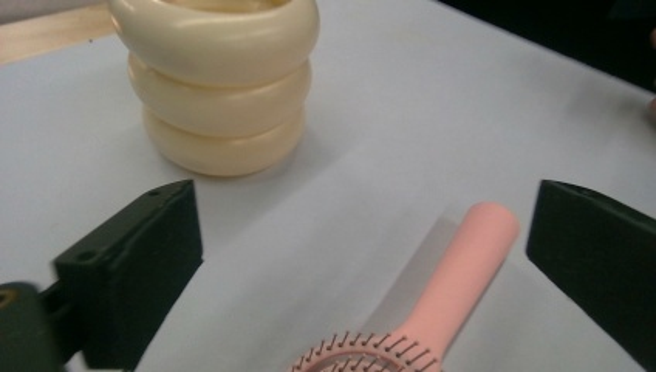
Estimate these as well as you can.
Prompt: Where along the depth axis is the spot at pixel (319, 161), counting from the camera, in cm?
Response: 23.9

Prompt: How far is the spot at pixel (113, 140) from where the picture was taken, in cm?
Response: 21.9

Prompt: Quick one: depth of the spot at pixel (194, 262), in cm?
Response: 8.6

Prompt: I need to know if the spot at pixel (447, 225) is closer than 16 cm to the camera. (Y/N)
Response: N

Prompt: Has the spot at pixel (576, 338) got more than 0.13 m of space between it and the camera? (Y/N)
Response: Y

